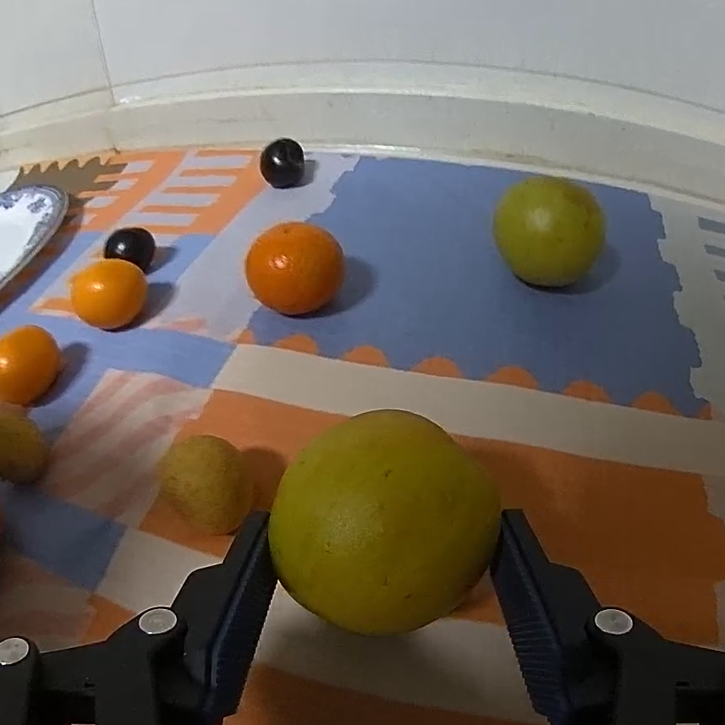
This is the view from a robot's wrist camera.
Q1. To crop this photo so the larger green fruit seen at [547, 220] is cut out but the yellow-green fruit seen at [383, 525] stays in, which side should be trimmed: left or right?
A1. right

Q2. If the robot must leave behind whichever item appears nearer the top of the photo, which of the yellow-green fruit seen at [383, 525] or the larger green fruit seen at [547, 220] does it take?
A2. the yellow-green fruit

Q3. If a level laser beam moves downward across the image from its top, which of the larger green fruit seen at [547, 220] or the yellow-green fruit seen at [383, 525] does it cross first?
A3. the larger green fruit

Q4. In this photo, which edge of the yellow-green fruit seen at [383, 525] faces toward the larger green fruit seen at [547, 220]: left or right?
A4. right

